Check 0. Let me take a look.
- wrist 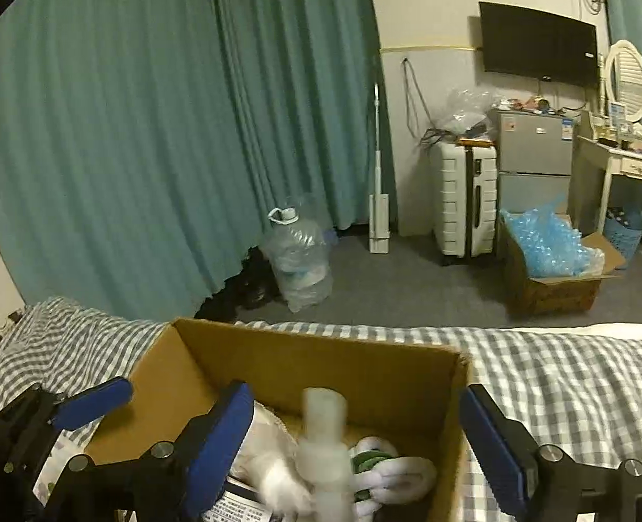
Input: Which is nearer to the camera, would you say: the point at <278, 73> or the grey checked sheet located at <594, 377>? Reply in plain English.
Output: I'd say the grey checked sheet located at <594, 377>.
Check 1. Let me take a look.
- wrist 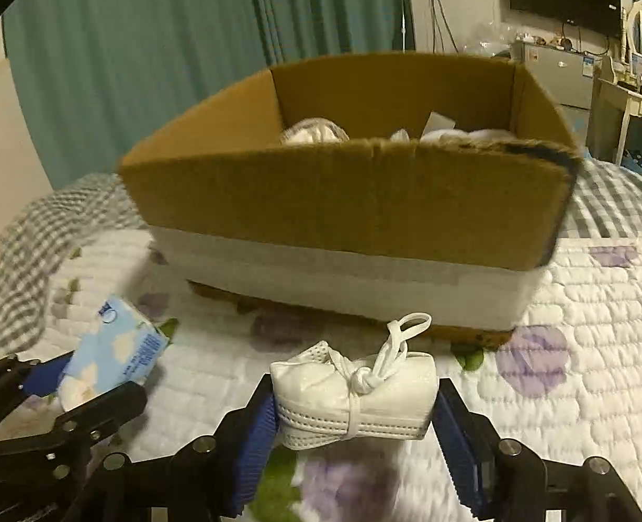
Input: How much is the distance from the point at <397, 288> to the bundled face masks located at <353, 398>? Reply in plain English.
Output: I get 50 millimetres.
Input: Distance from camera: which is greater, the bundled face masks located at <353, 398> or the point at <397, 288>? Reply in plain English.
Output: Probably the point at <397, 288>.
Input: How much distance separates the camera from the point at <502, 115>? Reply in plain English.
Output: 208 millimetres.
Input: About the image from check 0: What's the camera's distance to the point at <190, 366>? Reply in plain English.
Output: It's about 246 millimetres away.
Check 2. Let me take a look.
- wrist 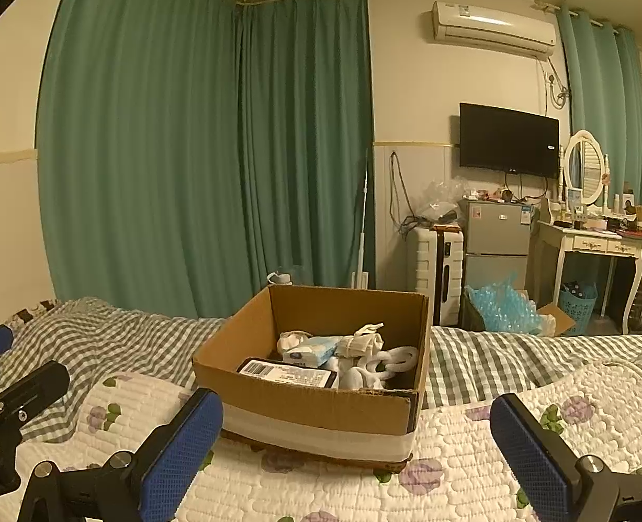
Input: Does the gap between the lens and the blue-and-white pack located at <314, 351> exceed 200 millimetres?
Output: yes
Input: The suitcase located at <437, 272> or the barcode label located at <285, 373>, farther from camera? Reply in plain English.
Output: Probably the suitcase.
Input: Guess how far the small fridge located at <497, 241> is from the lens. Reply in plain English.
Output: It's about 1565 millimetres away.
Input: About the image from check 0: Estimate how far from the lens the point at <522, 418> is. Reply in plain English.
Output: About 201 millimetres from the camera.
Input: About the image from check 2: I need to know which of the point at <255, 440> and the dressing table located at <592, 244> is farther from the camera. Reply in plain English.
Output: The farther one is the dressing table located at <592, 244>.
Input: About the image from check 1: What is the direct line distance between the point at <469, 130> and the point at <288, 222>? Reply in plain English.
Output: The distance is about 192 millimetres.
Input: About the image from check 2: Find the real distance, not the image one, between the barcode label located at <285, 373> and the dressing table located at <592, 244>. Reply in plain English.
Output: Straight line: 1914 millimetres.
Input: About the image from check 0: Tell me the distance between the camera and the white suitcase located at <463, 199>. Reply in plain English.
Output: The camera is 1359 millimetres from the white suitcase located at <463, 199>.
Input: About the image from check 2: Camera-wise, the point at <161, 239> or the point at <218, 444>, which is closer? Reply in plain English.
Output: The point at <218, 444>.
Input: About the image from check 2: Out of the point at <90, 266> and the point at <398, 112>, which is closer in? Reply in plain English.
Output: That's the point at <90, 266>.
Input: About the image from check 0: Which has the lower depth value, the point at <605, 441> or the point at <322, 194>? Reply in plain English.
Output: The point at <605, 441> is nearer.
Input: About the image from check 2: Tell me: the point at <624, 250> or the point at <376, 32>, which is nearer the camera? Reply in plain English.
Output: The point at <624, 250>, I think.
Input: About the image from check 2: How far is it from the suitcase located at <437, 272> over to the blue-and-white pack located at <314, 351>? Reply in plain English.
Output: Roughly 1436 millimetres.
